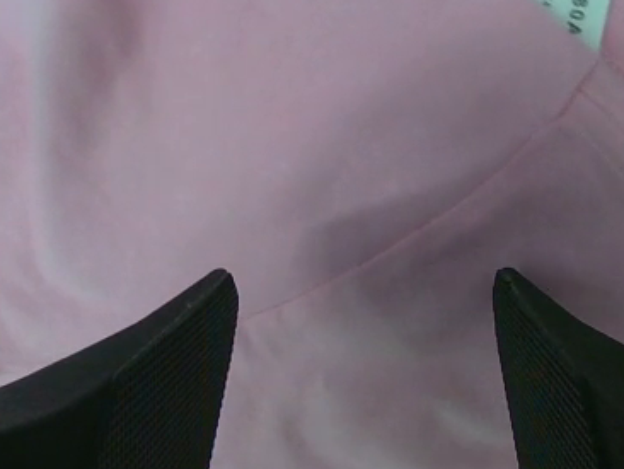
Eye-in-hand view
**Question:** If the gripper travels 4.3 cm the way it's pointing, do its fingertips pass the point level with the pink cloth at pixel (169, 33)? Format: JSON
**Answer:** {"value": false}

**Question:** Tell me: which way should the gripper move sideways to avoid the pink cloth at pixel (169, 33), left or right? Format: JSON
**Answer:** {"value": "right"}

